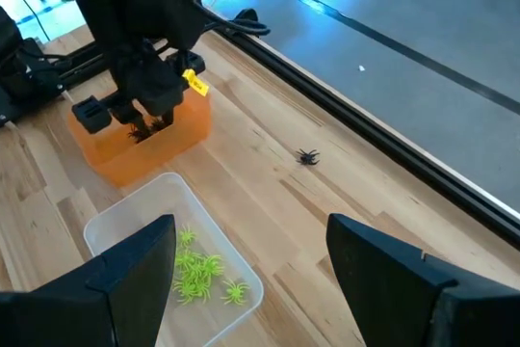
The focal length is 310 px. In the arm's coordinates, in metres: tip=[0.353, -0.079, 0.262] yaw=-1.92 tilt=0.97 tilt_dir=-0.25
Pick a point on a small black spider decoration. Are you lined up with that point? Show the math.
Small black spider decoration: pixel (307, 157)
Where the gripper would land if lowered vertically: (274, 334)
Error right in the picture ≈ 0.066 m
Error up in the picture ≈ 0.224 m
Picture right, in the arm's axes = (cos(yaw), sin(yaw)) = (cos(-1.92), sin(-1.92)) = (-0.342, -0.940)
Picture up, in the arm's axes = (-sin(yaw), cos(yaw)) = (0.940, -0.342)
Move = error right · picture right + error up · picture up = 0.066 · (-0.342, -0.940) + 0.224 · (0.940, -0.342) = (0.188, -0.139) m
New position = tip + move = (0.353, -0.079) + (0.188, -0.139) = (0.541, -0.218) m
Length of the move = √(0.188² + (-0.139)²) = 0.234 m
Lined up (within 0.02 m)? 0.234 ≥ 0.02, so no
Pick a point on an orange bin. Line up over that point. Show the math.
Orange bin: pixel (122, 159)
Where the gripper would land if lowered vertically: (274, 334)
Error right in the picture ≈ -0.179 m
Error up in the picture ≈ 0.202 m
Picture right, in the arm's axes = (cos(yaw), sin(yaw)) = (cos(-1.92), sin(-1.92)) = (-0.342, -0.940)
Picture up, in the arm's axes = (-sin(yaw), cos(yaw)) = (0.940, -0.342)
Move = error right · picture right + error up · picture up = -0.179 · (-0.342, -0.940) + 0.202 · (0.940, -0.342) = (0.251, 0.099) m
New position = tip + move = (0.353, -0.079) + (0.251, 0.099) = (0.604, 0.020) m
Length of the move = √(0.251² + 0.099²) = 0.270 m
Lined up already (within 0.02 m)? 0.270 ≥ 0.02, so no
